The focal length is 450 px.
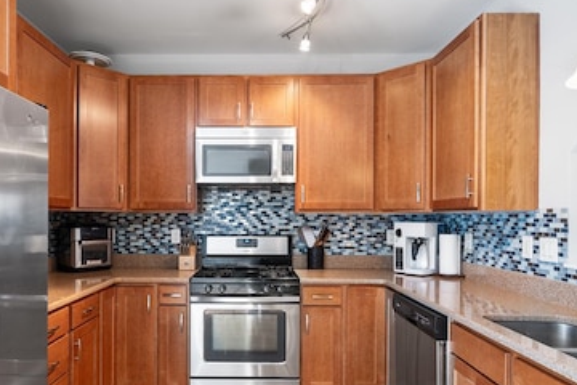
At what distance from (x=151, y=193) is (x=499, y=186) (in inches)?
87.1

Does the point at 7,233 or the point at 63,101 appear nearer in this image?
the point at 7,233

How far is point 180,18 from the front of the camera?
2867mm

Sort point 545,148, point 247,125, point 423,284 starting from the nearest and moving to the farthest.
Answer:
point 545,148
point 423,284
point 247,125

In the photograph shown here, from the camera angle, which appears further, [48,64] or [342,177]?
[342,177]

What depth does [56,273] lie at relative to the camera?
303 centimetres

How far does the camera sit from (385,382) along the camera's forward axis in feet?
9.79

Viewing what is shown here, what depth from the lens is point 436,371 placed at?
83.7 inches

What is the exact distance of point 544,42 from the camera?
2371mm

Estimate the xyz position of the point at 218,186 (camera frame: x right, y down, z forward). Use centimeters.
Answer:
(-56, -4, 351)

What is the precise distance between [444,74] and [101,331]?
8.65 feet

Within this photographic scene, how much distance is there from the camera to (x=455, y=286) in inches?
107

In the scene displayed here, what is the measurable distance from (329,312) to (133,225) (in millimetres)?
1649

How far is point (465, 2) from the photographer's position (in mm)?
2795

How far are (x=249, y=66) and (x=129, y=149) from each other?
1.14 metres

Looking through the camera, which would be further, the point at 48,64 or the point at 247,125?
the point at 247,125

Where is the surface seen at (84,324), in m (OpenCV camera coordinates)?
(-1.17, 0.75, 2.43)

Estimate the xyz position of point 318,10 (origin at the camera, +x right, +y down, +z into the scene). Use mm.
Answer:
(164, -1086, 2793)

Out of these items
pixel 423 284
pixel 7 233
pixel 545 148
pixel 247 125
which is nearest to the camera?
pixel 7 233

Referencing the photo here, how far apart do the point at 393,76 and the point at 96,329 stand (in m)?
2.59

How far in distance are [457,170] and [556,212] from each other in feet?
1.81

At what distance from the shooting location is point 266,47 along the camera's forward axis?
3.42m

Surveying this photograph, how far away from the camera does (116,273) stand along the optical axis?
3117mm
